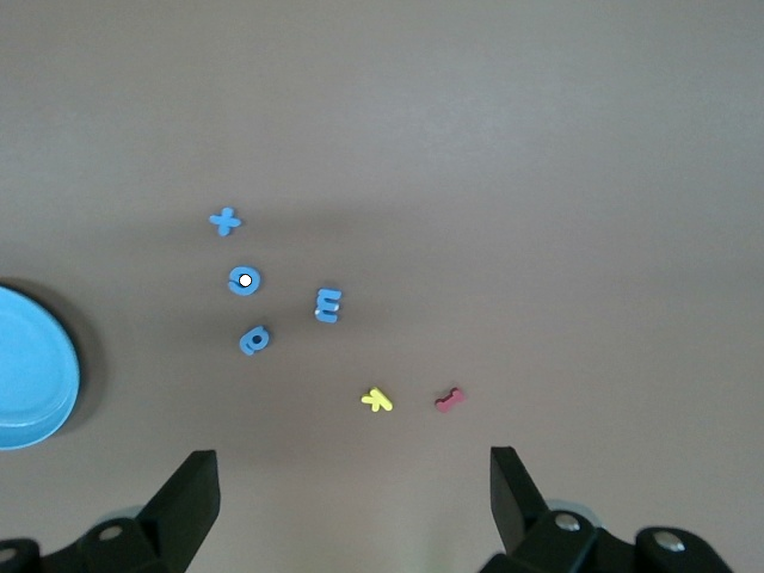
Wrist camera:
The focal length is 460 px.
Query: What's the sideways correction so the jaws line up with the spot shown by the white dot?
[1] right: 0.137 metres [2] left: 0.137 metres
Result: [2]
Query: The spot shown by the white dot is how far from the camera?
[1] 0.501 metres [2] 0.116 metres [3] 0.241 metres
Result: [1]
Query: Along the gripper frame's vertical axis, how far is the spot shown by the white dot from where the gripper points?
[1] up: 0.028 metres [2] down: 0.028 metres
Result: [1]
